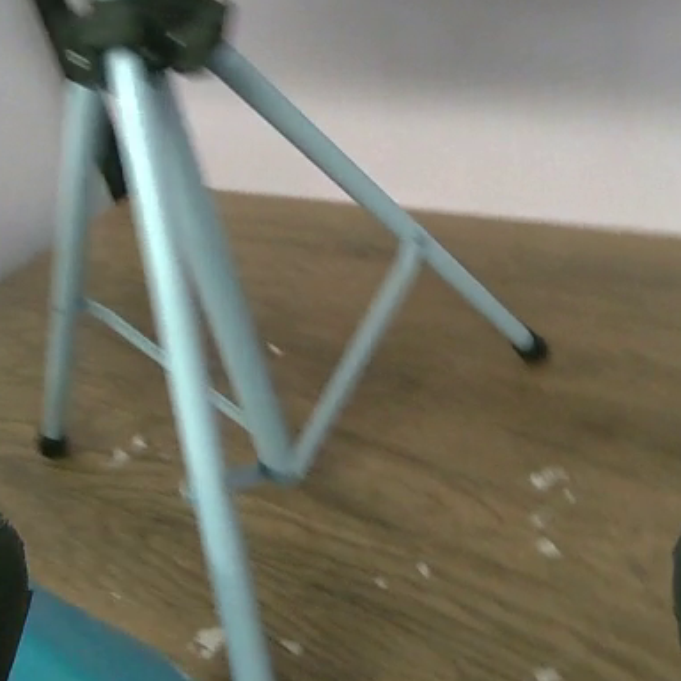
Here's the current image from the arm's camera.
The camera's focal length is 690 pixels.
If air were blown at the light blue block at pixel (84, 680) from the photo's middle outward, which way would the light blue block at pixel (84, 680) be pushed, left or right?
left
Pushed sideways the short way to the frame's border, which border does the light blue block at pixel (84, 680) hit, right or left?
left
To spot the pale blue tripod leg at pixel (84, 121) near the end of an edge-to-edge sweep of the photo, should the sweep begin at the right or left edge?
right
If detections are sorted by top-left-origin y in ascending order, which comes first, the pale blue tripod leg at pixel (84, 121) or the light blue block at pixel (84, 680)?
the pale blue tripod leg
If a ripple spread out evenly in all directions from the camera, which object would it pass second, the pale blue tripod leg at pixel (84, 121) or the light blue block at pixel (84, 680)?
the pale blue tripod leg
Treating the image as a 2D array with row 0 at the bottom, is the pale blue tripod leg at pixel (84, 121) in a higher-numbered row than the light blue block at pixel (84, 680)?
yes
